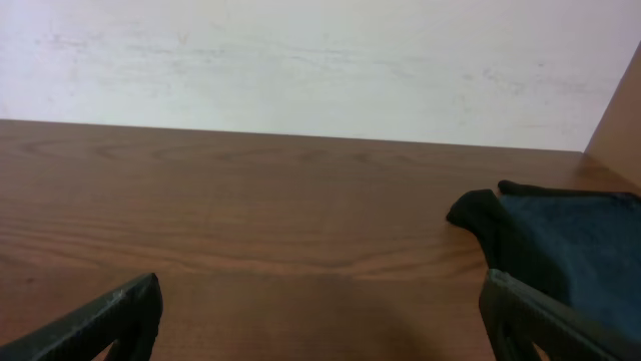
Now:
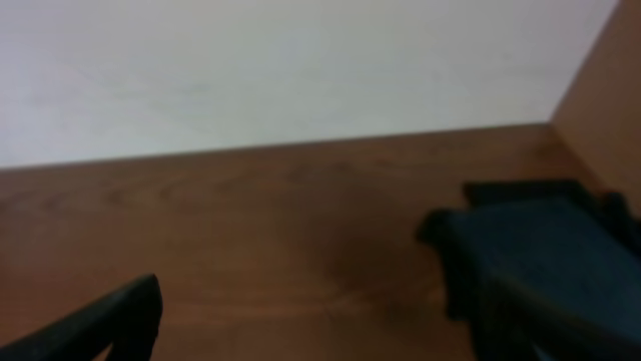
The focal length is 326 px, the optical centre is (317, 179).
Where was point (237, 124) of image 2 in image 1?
[258, 102]
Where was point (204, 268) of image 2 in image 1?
[189, 216]
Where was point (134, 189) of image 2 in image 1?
[133, 147]
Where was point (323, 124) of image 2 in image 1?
[345, 116]
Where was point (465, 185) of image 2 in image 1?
[502, 183]
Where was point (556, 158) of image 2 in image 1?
[602, 178]
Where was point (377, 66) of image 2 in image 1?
[408, 55]
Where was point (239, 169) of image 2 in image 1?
[250, 147]
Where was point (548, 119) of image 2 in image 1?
[585, 149]
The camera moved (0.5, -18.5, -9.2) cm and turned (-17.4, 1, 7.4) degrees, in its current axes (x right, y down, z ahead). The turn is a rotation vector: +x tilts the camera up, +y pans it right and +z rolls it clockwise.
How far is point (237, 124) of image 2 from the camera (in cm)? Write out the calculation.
Same point in image 1: (258, 102)
Lens distortion: small
Without the rotation = (258, 102) rotated by (17.4, -1, -7.4) degrees = (227, -4)
Shift in y = -4 - 124 = -128 px
Pixels from centre = -4 - 179 = -183 px
Depth = (focal length * move down - pixels from centre * move ahead) / shift = (326 * (-18.5) - (-183) * (-9.2)) / (-128) = (-6031 - 1683.6) / (-128) = -7714.6 / (-128) = 60.3 cm
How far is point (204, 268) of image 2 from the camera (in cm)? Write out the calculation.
Same point in image 1: (189, 216)
Lens distortion: small
Without the rotation = (189, 216) rotated by (17.4, -1, -7.4) degrees = (181, 133)
Shift in y = 133 - 268 = -135 px
Pixels from centre = 133 - 179 = -46 px
Depth = (focal length * move down - pixels from centre * move ahead) / shift = (326 * (-18.5) - (-46) * (-9.2)) / (-135) = (-6031 - 423.2) / (-135) = -6454.2 / (-135) = 47.8 cm
